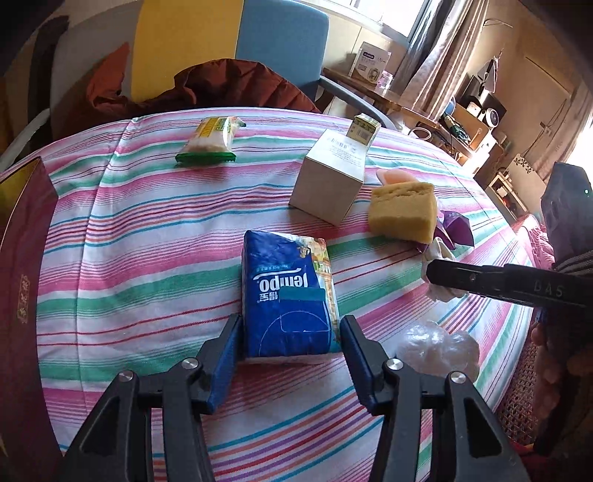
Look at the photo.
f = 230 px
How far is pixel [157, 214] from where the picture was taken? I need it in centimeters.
Approx. 16 centimeters

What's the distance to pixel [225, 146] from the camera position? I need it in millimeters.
Approx. 195 millimeters

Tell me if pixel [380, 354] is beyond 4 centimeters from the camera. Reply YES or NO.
YES

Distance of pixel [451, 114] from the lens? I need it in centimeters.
Approx. 134 centimeters

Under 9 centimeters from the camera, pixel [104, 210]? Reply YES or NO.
NO

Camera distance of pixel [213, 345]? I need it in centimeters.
Approx. 9 centimeters

